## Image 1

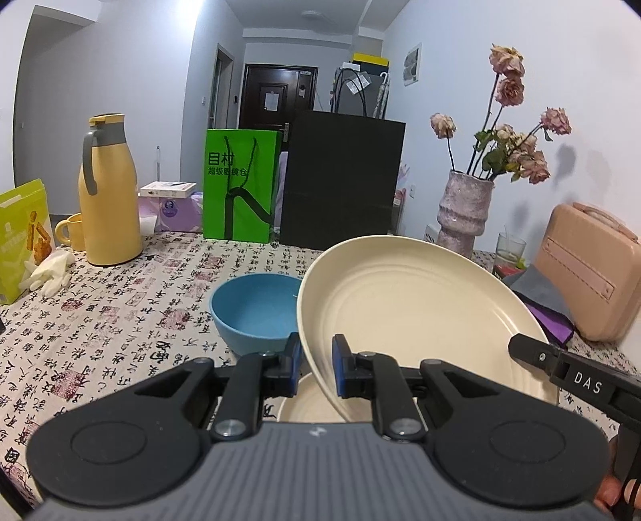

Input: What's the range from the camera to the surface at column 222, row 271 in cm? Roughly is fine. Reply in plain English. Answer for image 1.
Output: The depth is 60 centimetres.
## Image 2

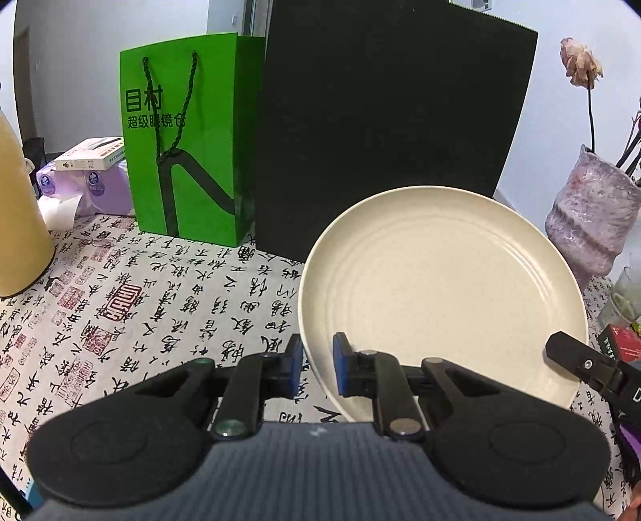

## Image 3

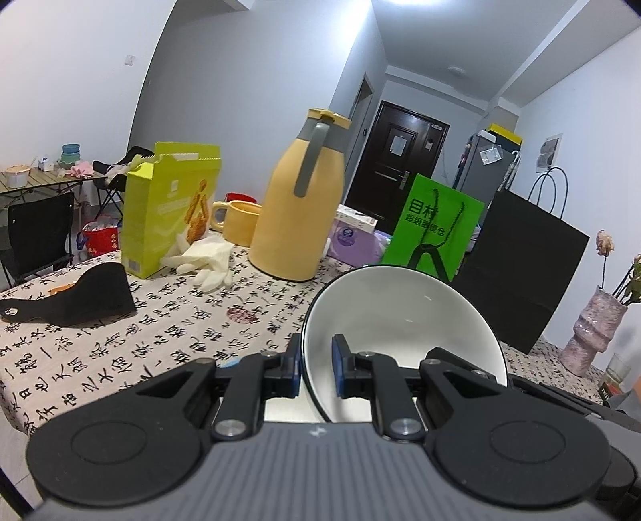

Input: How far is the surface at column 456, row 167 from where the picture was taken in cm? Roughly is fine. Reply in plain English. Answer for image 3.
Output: 451 centimetres, roughly.
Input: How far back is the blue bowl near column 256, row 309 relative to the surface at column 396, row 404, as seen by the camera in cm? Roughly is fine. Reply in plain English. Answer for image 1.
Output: Something like 37 centimetres.
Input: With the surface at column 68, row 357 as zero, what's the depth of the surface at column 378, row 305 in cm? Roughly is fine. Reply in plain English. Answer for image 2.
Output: Looks like -5 centimetres.
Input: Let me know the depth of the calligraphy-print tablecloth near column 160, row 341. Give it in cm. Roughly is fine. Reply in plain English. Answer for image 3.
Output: Approximately 32 centimetres.
